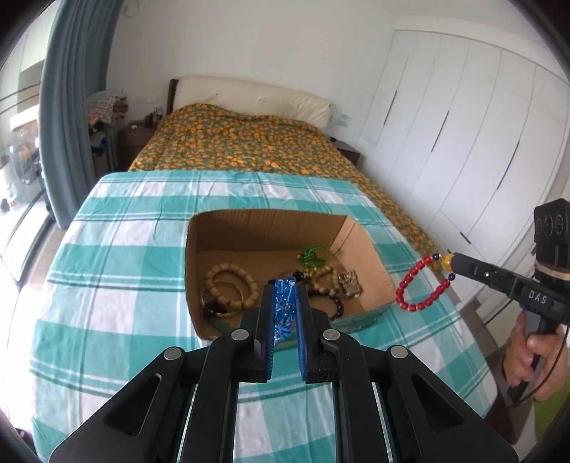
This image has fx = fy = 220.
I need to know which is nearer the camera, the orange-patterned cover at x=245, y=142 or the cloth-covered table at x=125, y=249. Comparing the orange-patterned cover at x=245, y=142 with the cloth-covered table at x=125, y=249, the nearer to the camera is the cloth-covered table.
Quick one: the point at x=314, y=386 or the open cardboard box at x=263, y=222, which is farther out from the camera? Of the open cardboard box at x=263, y=222 and the point at x=314, y=386, the one farther from the camera is the open cardboard box at x=263, y=222.
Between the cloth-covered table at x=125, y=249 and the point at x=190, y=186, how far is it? The cloth-covered table at x=125, y=249 lies at a distance from the point at x=190, y=186 of about 26.1 cm.
